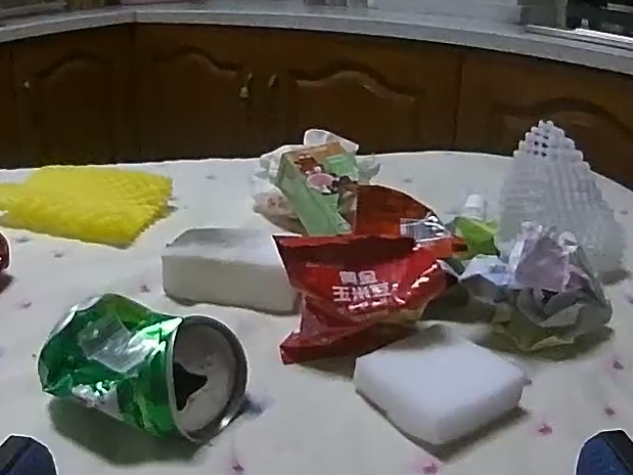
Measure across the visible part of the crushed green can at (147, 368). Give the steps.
True size: about 9.5 cm
Opposite edges: (45, 342), (246, 394)
Apparent size = sqrt((246 - 45)^2 + (394 - 342)^2) = 208 px
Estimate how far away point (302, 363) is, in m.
0.317
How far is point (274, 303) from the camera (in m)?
0.361
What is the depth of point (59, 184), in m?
0.498
